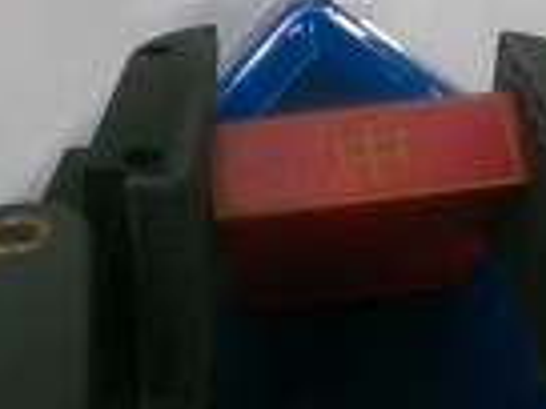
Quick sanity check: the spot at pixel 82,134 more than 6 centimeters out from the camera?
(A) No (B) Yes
B
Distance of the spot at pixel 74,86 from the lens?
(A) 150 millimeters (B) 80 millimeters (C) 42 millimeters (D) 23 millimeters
A
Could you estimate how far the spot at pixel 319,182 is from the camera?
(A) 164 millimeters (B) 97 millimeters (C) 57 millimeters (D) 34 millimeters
B
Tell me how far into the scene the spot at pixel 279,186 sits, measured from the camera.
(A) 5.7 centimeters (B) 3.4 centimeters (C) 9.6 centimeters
C
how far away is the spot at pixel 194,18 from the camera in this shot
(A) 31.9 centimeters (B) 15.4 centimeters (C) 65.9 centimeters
B
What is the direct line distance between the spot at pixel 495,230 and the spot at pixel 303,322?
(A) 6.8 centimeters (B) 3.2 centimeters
B
